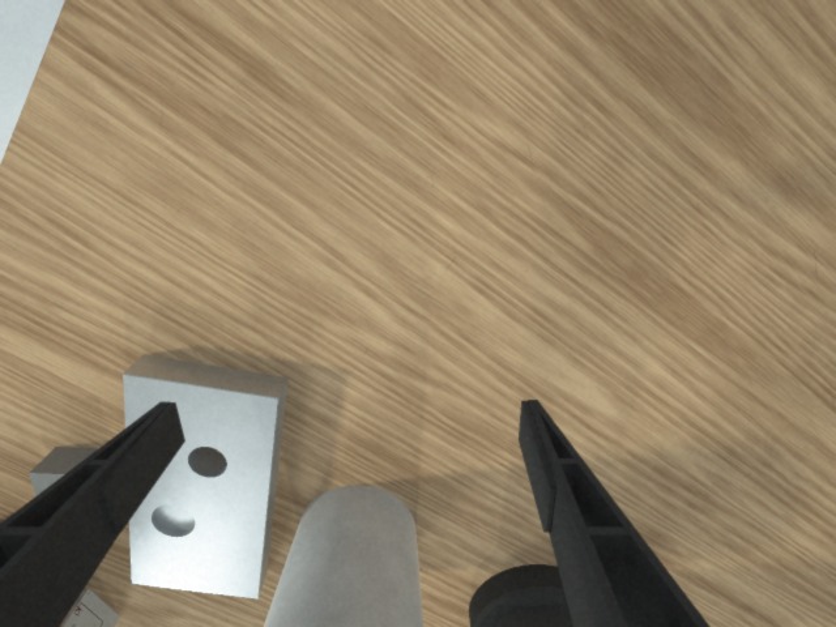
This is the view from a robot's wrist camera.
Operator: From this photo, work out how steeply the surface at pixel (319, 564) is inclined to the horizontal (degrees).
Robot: 87
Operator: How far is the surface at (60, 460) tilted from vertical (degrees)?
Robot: 0
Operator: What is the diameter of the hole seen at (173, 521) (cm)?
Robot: 2.6
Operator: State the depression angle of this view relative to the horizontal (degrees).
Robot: 67
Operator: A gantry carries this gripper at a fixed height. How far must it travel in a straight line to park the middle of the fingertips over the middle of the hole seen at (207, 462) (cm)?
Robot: 14.1
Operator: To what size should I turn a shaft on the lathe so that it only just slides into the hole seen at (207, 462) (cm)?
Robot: 2.2
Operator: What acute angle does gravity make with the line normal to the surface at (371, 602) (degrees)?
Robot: 87
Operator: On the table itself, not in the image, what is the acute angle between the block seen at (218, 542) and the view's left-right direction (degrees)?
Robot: 79
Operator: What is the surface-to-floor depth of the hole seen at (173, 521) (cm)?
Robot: 0.5
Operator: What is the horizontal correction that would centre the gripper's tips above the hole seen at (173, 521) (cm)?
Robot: 19.2
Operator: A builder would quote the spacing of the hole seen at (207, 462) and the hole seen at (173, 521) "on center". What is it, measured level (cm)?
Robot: 5.1
